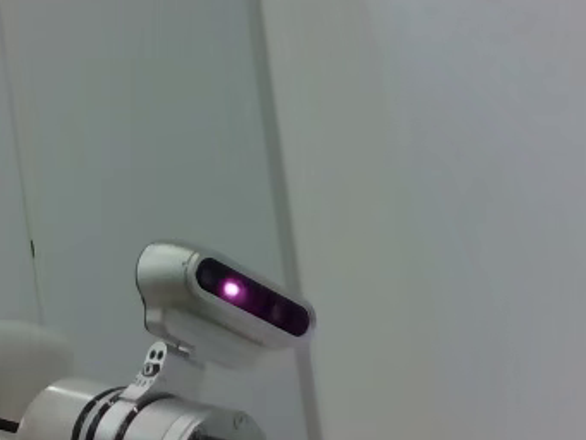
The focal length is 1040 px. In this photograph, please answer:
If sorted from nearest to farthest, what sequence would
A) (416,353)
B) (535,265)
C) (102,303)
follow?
(535,265) → (416,353) → (102,303)

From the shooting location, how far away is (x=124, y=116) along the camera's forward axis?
1.395 metres

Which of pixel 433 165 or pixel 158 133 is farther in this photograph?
pixel 158 133

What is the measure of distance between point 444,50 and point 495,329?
0.841ft

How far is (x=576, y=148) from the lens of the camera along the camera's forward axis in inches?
31.55

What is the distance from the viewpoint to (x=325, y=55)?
4.039ft

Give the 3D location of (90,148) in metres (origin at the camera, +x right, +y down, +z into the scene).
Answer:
(-0.271, -0.096, 1.380)

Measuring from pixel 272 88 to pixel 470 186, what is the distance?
0.526m

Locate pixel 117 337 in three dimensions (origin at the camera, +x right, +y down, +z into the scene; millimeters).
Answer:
(-231, 156, 1357)

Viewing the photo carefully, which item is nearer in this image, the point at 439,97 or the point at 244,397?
the point at 439,97

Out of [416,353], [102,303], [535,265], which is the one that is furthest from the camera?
[102,303]

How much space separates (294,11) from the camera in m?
1.305

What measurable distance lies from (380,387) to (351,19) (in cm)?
41.1

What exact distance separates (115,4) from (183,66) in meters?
0.122

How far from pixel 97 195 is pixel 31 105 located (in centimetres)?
14.6

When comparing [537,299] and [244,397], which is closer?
[537,299]

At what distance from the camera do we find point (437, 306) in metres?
1.033

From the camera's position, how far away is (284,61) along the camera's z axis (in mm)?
1362

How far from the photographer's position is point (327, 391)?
1344 mm

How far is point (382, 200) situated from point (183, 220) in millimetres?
363

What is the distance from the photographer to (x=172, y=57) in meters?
1.419

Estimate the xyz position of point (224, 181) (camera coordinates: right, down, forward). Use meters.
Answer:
(-0.093, -0.053, 1.413)

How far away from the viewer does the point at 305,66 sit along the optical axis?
1295 mm
